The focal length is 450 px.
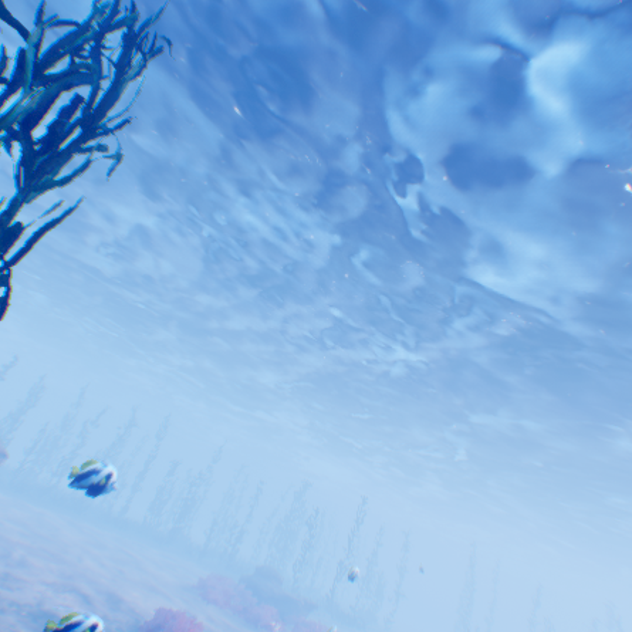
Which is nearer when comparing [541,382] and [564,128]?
[564,128]

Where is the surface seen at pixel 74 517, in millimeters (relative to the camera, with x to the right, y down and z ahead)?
(-15010, 12479, 29420)

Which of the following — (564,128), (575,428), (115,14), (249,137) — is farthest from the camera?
(575,428)

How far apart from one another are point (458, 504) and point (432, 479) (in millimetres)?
9439

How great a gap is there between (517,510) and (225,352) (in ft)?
103

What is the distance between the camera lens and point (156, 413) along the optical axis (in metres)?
74.3

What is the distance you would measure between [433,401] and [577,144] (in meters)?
18.8

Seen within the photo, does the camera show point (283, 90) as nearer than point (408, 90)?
No

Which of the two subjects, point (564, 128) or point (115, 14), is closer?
point (115, 14)

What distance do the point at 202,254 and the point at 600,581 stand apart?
234ft

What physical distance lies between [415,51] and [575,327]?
11.1m

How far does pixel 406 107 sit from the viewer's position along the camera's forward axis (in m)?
10.5

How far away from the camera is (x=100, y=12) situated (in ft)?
14.7

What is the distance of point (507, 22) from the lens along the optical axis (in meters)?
8.22

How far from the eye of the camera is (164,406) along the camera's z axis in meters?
65.1

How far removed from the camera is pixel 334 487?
75.5 meters

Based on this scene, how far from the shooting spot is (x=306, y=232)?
648 inches

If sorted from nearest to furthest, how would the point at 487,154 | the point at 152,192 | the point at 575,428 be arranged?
the point at 487,154 < the point at 152,192 < the point at 575,428

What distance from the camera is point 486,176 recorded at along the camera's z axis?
11.5 m

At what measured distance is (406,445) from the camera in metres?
36.9

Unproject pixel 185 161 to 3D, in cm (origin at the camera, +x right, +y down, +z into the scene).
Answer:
(-445, -531, 1539)

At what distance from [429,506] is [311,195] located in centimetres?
5389

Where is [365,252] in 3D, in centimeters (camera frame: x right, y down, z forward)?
(180, -233, 1620)
